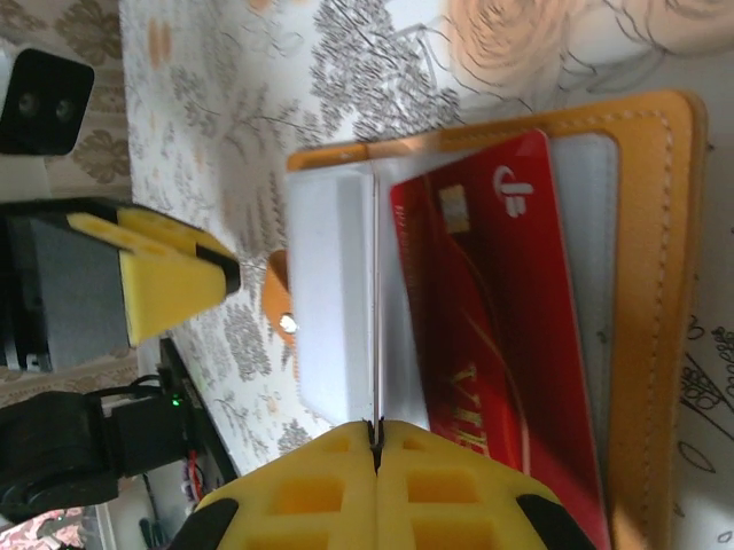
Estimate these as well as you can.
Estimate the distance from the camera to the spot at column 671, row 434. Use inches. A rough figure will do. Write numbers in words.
three inches
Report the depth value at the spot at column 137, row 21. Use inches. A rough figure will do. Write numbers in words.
sixteen inches
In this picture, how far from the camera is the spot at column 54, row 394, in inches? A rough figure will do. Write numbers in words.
fourteen inches
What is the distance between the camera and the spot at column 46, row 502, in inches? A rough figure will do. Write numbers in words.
thirteen inches
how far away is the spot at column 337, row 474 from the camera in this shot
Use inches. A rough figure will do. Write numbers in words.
three inches
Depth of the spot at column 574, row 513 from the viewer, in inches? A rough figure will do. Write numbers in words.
four inches
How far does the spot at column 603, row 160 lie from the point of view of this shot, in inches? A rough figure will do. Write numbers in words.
three inches
